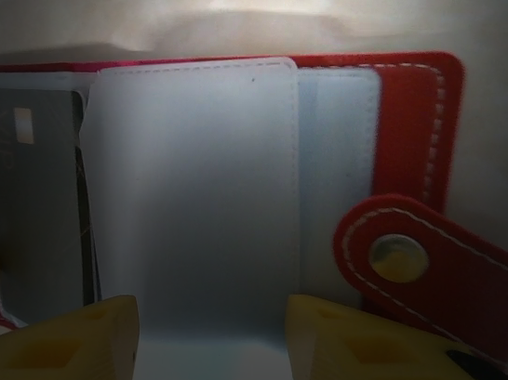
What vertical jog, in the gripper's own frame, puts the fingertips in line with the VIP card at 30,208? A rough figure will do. 9mm up
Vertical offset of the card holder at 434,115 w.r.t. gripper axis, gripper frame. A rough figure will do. 51mm up
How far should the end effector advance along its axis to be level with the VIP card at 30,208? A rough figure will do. 37mm
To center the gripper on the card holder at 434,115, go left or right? right
